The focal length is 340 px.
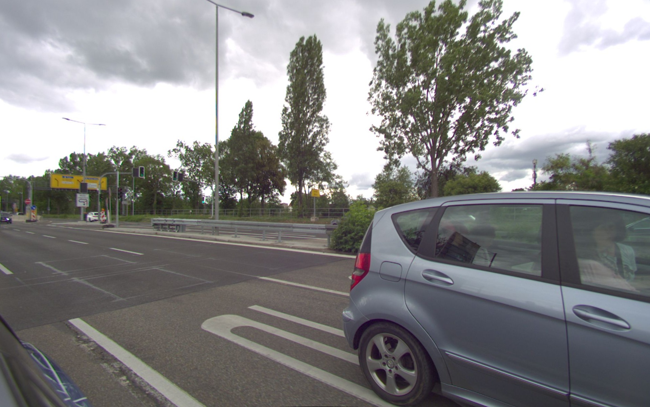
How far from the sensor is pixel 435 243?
3.88m

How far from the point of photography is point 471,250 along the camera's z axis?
358 centimetres

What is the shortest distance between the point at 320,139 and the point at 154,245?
26.4 metres

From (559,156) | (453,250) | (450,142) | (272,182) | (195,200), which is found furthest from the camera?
(195,200)

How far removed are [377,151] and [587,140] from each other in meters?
16.1

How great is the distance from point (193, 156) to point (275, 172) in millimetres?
24484

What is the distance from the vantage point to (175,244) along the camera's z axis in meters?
14.9

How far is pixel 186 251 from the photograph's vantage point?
1195cm

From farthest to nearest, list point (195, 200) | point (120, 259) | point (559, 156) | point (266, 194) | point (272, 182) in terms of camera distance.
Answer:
1. point (195, 200)
2. point (272, 182)
3. point (266, 194)
4. point (559, 156)
5. point (120, 259)

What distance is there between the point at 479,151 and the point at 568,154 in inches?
293

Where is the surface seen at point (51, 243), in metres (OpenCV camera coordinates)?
(-13.33, 1.96, 16.76)

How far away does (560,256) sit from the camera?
3094 mm

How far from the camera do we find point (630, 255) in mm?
1748

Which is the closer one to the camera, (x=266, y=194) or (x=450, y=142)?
(x=450, y=142)

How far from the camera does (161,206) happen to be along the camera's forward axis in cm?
7834

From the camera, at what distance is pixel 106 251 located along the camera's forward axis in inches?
494

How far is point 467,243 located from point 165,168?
267ft

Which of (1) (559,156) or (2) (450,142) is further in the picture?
(2) (450,142)

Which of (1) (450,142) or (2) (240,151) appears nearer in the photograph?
(1) (450,142)

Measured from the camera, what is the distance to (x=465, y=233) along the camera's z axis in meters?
2.50

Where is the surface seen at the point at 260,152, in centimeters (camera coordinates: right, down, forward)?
(-898, -722, 5073)

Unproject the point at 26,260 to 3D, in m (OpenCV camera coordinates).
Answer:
(-9.12, 1.75, 10.50)

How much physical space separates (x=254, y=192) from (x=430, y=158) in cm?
2896
